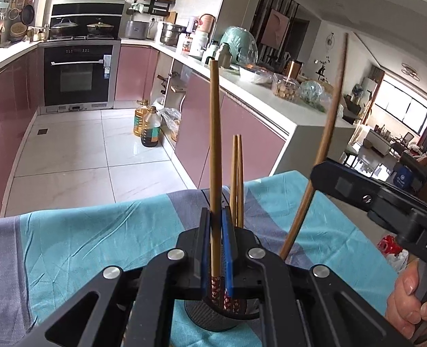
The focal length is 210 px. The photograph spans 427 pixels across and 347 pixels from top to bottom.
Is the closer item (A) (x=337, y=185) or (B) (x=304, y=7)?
(A) (x=337, y=185)

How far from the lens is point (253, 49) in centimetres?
141.3

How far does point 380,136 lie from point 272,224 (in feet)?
15.774

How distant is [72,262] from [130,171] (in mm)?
1292

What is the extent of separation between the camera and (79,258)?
223 mm

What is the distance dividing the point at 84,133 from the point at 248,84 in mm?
1487

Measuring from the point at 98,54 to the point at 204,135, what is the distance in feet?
4.923

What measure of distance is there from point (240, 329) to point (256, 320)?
0.026m

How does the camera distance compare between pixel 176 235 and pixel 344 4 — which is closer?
pixel 176 235

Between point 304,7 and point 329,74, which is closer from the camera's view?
point 304,7

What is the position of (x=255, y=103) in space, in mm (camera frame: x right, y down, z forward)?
(160, -266, 761)

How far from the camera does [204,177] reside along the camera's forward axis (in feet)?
3.951

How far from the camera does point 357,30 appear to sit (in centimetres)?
272.0

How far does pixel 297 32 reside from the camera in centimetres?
308.2

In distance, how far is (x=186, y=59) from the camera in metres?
1.178

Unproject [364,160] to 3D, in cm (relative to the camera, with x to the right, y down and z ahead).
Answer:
(299.7, -20.7, 339.3)

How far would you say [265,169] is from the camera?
77.3cm

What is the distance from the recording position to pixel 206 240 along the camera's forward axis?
95mm

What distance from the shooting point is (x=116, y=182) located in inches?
51.67

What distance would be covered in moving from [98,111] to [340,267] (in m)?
2.370

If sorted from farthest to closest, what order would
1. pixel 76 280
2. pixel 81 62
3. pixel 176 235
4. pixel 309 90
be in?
pixel 81 62
pixel 309 90
pixel 176 235
pixel 76 280

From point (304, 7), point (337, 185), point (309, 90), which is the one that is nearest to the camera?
point (337, 185)

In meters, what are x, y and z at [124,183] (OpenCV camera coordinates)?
(-0.600, 0.072, 1.328)
